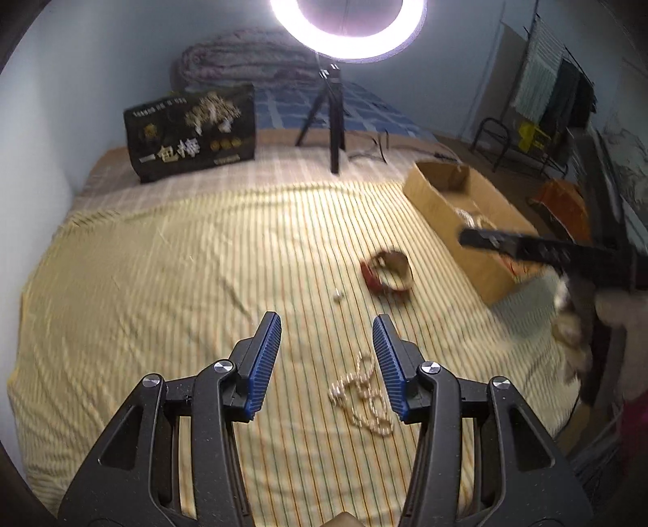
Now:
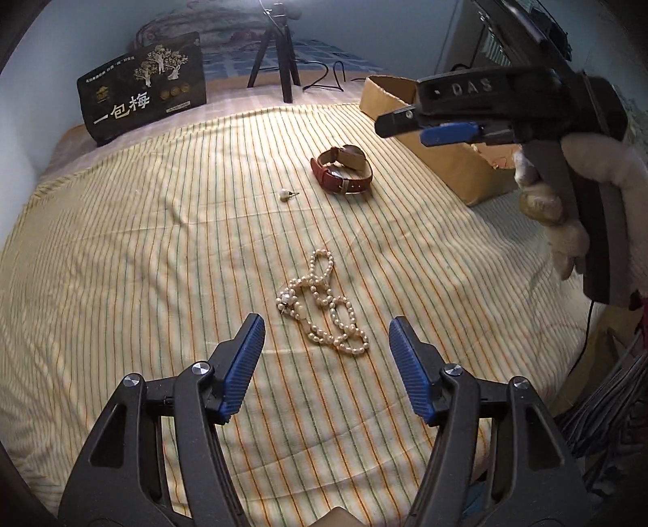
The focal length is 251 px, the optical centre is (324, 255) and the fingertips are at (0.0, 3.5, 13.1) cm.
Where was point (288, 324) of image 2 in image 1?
[337, 410]
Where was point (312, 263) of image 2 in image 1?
[359, 364]
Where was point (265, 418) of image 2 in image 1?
[313, 475]
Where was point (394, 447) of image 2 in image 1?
[401, 497]
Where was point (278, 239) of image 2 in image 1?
[331, 339]
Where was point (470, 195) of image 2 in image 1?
[490, 298]
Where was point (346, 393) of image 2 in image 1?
[373, 460]
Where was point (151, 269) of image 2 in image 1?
[217, 351]
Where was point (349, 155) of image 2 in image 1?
[394, 259]
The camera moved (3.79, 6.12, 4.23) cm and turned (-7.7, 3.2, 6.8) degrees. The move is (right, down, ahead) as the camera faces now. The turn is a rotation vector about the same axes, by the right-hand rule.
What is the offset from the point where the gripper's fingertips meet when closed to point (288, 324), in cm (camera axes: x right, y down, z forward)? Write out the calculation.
Match in image 1: (337, 410)
Lens distortion: too large to triangulate
Estimated depth ≈ 16.2 cm
Right of the camera ≈ -2.4 cm
Down from the camera ≈ 4.6 cm
From the fingertips = (right, down, depth) − fingertips = (-2.4, 4.6, 16.2) − (0.0, 3.5, 13.1) = (-2.4, 1.1, 3.1) cm
Would the fingertips close on that exact spot? no
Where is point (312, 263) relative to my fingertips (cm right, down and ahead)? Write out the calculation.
Match in image 1: (359, 364)
Lens distortion: too large to triangulate
Estimated depth ≈ 18.6 cm
Right of the camera = (x − centre x) × depth / focal length = (312 − 324) × 18.6 / 251 = -0.9 cm
Down from the camera = (y − centre y) × depth / focal length = (263 − 255) × 18.6 / 251 = 0.6 cm
From the fingertips = (right, down, depth) − fingertips = (-0.9, 0.6, 18.6) − (0.0, 3.5, 13.1) = (-0.9, -2.9, 5.5) cm
Would the fingertips close on that exact spot? no
